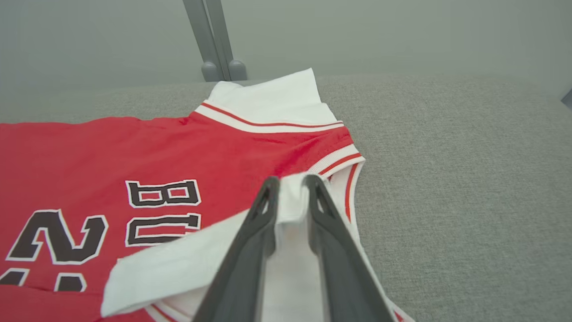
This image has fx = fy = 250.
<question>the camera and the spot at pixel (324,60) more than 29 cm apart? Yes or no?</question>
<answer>Yes.</answer>
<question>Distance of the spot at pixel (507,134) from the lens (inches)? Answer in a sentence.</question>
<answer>The range from the camera to the spot at pixel (507,134) is 9.9 in.</answer>
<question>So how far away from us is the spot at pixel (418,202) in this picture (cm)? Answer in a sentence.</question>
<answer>In this image, the depth of the spot at pixel (418,202) is roughly 20.3 cm.</answer>
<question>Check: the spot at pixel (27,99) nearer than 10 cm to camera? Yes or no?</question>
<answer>No.</answer>
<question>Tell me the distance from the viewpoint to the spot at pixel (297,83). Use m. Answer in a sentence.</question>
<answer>Measured from the camera, the spot at pixel (297,83) is 0.285 m away.</answer>
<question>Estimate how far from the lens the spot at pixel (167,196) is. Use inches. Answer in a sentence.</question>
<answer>From the viewpoint of this photo, the spot at pixel (167,196) is 8.1 in away.</answer>
